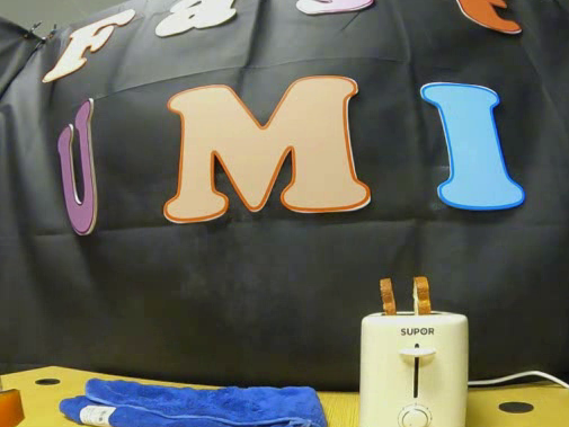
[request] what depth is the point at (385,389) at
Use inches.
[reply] 13.6 in from the camera.
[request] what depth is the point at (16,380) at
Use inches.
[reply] 21.7 in from the camera.
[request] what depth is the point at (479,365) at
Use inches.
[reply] 20.7 in from the camera.
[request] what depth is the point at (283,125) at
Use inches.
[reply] 27.0 in from the camera.
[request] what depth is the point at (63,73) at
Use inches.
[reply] 34.9 in from the camera.
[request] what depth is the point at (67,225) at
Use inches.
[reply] 28.8 in from the camera.
